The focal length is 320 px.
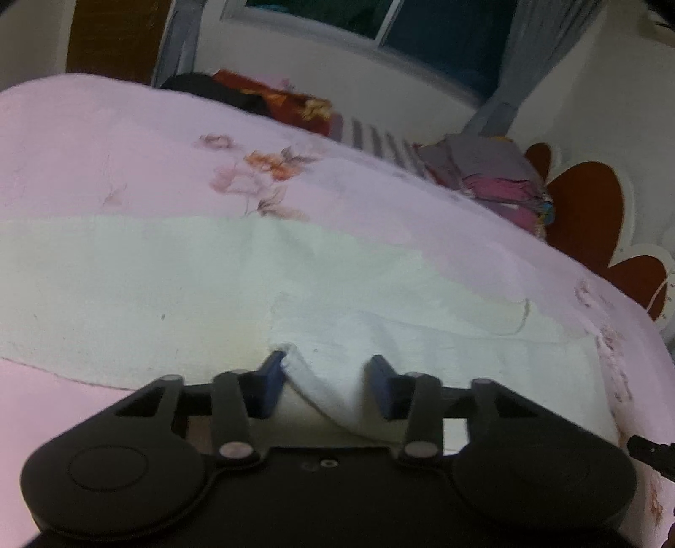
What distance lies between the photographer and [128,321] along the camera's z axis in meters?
0.138

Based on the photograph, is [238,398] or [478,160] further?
[478,160]

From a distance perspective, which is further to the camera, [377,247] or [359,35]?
[359,35]

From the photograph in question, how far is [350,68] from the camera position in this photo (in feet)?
4.676

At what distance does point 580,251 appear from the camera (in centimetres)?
110.0

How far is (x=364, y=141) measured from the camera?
1.361 m

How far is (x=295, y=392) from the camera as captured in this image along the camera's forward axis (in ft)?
0.494

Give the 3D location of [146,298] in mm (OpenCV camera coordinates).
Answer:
(-102, 6, 151)

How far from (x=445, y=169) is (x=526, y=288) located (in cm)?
121.4

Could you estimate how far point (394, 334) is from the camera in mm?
201

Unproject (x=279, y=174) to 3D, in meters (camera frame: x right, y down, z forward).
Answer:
(-0.049, -0.107, 0.283)

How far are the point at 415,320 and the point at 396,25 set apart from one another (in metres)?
1.824

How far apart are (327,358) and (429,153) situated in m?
1.617

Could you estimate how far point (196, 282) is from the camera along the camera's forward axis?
172 millimetres

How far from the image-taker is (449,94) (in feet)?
4.868

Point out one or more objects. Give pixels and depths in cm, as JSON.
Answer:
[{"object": "pink flowered bed", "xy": [106, 148], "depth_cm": 22.0}]

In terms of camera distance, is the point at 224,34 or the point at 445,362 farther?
the point at 224,34

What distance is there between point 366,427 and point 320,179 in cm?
24.3
